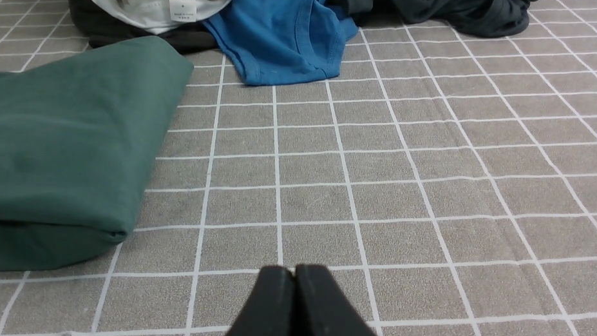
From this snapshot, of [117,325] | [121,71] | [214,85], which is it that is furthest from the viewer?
[214,85]

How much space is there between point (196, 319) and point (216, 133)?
0.182 m

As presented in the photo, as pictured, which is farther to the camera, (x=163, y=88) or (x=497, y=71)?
(x=497, y=71)

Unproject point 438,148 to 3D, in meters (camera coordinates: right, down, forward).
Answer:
(0.101, -0.014, 0.427)

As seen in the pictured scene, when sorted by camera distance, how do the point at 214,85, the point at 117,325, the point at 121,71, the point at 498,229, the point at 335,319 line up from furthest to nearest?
the point at 214,85 > the point at 121,71 > the point at 498,229 > the point at 117,325 > the point at 335,319

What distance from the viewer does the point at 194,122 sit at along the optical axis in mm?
458

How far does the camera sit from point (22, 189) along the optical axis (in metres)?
0.307

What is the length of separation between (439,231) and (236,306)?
12.9cm

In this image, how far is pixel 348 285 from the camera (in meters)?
0.316

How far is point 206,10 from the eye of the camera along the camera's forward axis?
551mm

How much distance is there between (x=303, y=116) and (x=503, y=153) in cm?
15.1

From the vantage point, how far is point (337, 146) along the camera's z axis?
0.429 m

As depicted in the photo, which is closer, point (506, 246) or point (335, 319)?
point (335, 319)

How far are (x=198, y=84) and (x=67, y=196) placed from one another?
0.228 m

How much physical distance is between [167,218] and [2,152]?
102 millimetres

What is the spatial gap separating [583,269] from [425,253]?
0.279 feet

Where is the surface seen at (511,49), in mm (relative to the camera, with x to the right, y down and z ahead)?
(205, -114, 572)

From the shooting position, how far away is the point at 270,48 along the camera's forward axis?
1.738 feet

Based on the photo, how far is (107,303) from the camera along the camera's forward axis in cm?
30.5

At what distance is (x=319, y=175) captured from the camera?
40.0 cm

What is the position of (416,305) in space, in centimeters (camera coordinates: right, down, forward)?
(6.0, 7.0, 30.4)

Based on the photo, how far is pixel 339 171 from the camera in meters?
0.404

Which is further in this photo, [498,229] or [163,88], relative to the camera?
[163,88]
